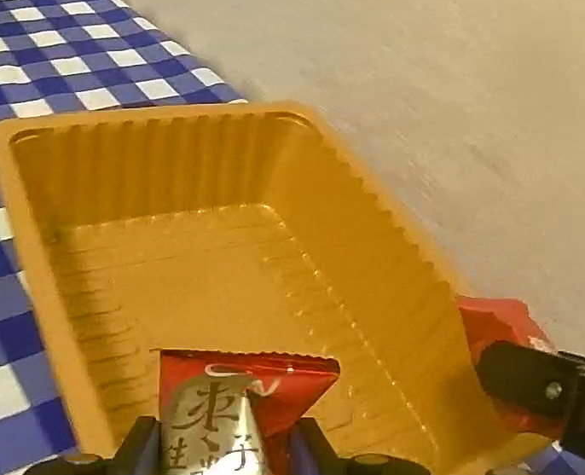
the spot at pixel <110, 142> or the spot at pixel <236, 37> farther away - the spot at pixel <236, 37>
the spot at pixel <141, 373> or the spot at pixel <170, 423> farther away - the spot at pixel <141, 373>
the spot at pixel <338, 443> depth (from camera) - 31 centimetres
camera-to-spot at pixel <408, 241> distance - 34 centimetres
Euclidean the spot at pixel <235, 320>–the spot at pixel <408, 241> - 10 centimetres
